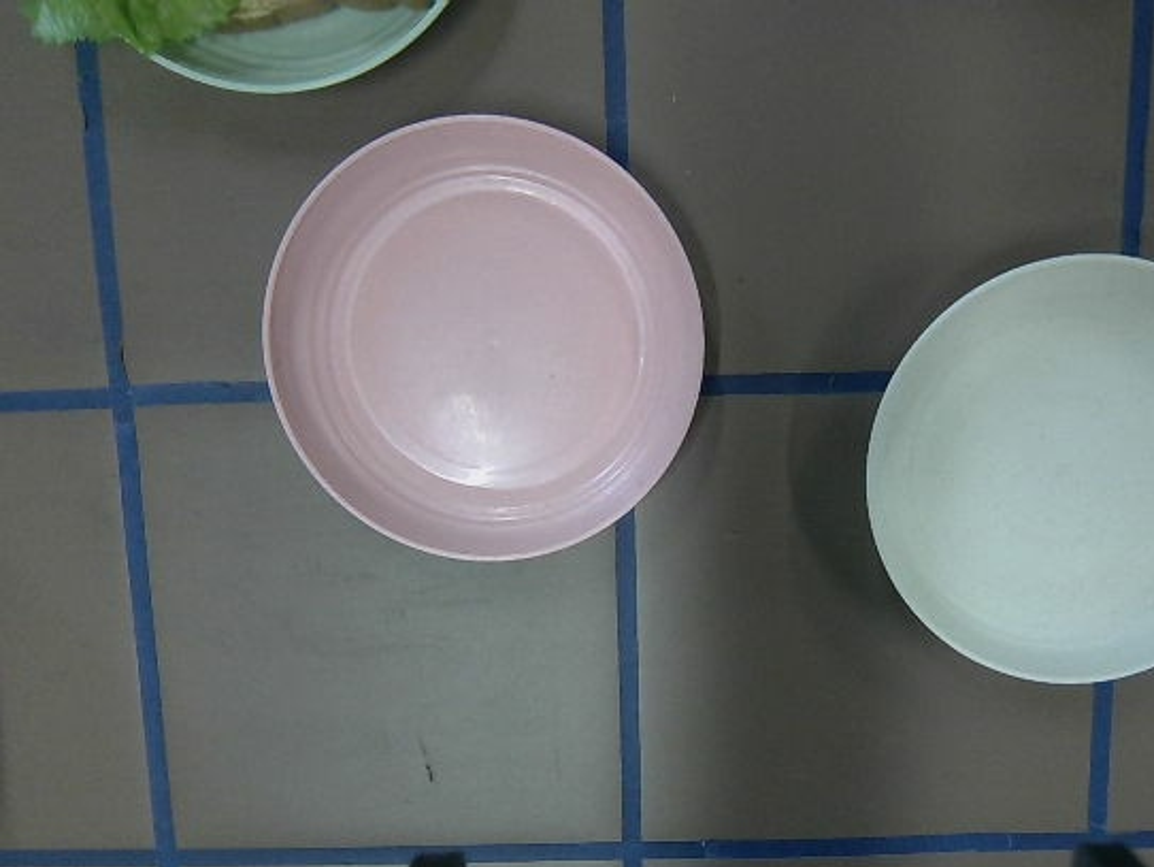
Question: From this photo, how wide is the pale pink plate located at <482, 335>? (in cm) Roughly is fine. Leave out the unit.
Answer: 20

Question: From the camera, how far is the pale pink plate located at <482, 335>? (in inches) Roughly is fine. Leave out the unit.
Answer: 19

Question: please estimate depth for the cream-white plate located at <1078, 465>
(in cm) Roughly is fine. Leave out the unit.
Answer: 48

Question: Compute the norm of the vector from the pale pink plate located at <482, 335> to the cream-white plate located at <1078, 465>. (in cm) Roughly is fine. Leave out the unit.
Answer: 29

